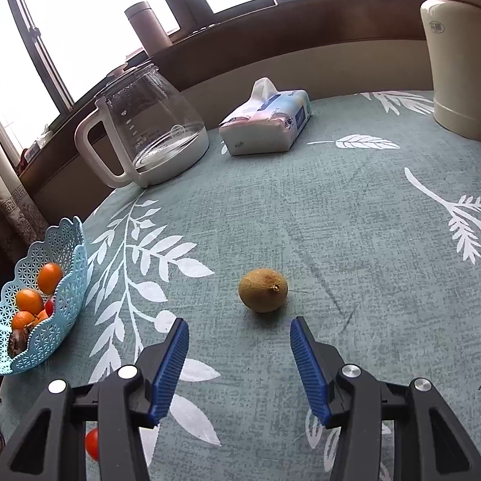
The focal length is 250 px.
1. check: width of the brown fruit < 5 centimeters?
Yes
2. Of the two, the brown fruit and the tablecloth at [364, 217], which one is farther back?
The tablecloth
